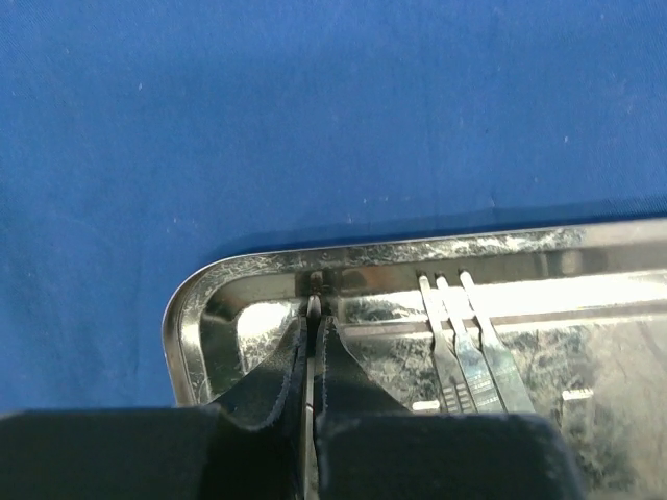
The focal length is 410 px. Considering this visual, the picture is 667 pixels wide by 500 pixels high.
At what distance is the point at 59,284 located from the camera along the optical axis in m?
0.15

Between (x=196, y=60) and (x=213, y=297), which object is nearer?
(x=196, y=60)

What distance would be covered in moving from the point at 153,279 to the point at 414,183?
9.9 centimetres

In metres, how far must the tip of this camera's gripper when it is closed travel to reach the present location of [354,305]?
0.01

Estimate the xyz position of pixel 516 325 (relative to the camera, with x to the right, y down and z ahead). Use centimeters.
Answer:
(6.5, 2.7, 14.9)

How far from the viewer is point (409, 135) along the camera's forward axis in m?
0.13

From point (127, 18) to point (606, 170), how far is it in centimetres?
16.0

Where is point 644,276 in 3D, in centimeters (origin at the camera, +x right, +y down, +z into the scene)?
(10.8, 0.8, 14.2)

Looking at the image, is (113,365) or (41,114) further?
(113,365)

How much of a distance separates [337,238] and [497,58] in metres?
0.08

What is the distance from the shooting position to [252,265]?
14.2cm

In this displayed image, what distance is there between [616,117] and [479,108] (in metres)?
0.04

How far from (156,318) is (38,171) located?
64 mm

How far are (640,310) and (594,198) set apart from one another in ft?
0.15

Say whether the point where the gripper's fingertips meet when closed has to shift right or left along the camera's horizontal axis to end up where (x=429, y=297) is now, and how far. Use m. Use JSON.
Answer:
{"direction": "right", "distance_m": 0.041}

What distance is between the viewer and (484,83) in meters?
0.13

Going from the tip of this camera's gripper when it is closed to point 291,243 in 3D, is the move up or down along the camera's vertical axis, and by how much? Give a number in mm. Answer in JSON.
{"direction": "up", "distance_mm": 28}

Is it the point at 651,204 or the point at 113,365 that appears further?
the point at 113,365

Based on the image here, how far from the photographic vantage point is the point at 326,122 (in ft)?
0.43

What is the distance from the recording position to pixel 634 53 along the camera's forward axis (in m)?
0.12

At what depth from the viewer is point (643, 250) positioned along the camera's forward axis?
0.14 m

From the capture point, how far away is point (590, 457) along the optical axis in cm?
16.3

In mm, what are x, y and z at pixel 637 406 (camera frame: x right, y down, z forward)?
(116, 60, 156)

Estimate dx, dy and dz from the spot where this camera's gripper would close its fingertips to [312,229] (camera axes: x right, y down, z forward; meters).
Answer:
(-0.002, -0.033, -0.007)

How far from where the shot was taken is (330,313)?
149 millimetres
